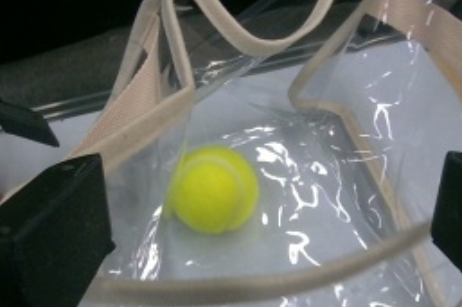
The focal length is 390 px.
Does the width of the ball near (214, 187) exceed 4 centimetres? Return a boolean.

true

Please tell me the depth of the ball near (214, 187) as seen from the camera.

28.1 centimetres

